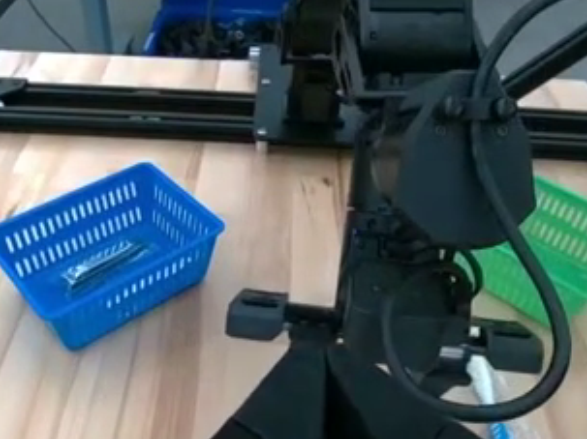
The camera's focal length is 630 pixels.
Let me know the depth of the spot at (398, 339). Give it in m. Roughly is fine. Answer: Around 0.31 meters.
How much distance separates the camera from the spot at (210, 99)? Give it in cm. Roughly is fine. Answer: Looks like 71 centimeters.
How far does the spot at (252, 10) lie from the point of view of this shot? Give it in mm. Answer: Estimated at 2482 millimeters.
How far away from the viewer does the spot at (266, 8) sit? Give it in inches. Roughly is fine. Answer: Depth: 97 inches.
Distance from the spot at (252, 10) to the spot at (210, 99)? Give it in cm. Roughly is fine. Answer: It comes to 190 centimeters.
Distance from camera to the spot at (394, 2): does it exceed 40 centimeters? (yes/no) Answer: No.
